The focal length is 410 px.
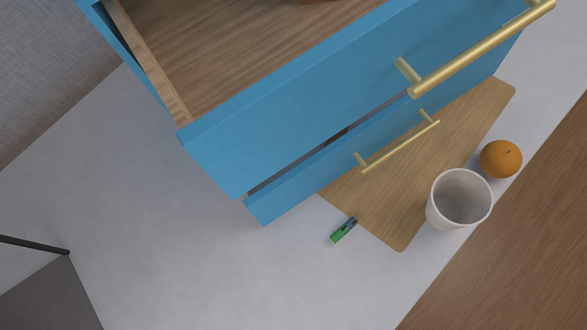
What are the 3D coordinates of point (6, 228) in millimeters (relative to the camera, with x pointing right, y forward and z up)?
(-497, 712, -110)

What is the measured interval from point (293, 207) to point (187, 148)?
0.43 m

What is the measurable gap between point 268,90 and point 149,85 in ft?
0.60

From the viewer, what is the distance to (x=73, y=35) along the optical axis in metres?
0.74

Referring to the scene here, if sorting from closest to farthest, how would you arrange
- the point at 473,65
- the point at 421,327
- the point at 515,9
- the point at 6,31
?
the point at 515,9
the point at 473,65
the point at 6,31
the point at 421,327

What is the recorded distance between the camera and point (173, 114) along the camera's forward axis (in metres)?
0.29

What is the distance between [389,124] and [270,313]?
33.5 cm

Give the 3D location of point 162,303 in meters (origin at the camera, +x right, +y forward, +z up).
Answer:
(-0.205, 0.644, -0.217)

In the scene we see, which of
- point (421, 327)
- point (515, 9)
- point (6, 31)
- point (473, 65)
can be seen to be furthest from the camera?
point (421, 327)

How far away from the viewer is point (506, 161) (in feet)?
2.01

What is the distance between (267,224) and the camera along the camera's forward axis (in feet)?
2.15

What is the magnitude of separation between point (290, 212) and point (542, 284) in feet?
3.32

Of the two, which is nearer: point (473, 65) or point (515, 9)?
point (515, 9)

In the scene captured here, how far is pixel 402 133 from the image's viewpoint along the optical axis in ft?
2.23

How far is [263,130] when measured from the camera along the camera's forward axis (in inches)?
11.67

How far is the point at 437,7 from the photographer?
298 mm

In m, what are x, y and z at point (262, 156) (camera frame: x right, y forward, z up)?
(-0.025, 0.333, 0.007)

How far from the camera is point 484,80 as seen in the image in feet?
2.32

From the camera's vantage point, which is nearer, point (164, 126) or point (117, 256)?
point (117, 256)

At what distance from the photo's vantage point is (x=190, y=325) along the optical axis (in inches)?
24.79

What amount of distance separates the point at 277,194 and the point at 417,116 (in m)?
0.26

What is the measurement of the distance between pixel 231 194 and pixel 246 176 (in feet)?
0.08
